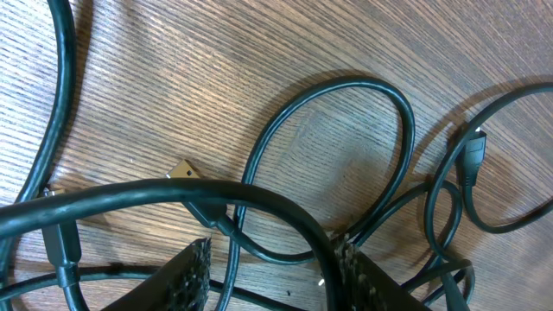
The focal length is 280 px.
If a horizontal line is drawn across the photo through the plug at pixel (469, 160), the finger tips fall below it.
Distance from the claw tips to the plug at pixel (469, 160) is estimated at 14.8 cm.
